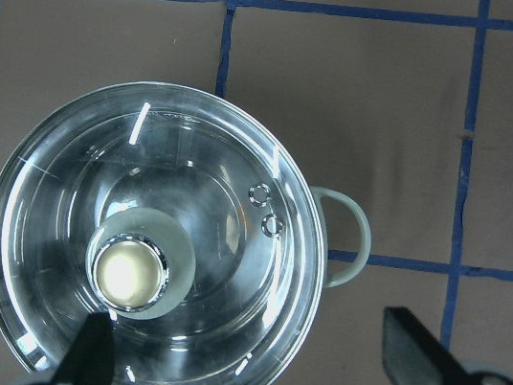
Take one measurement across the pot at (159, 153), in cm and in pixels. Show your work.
True span ≈ 24.2 cm
Opposite edges: (17, 147), (289, 360)
Span in the image = √((289 − 17)² + (360 − 147)²) = 345 px
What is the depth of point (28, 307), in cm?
33.0
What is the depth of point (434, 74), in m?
0.43
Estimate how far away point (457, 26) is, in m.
0.43
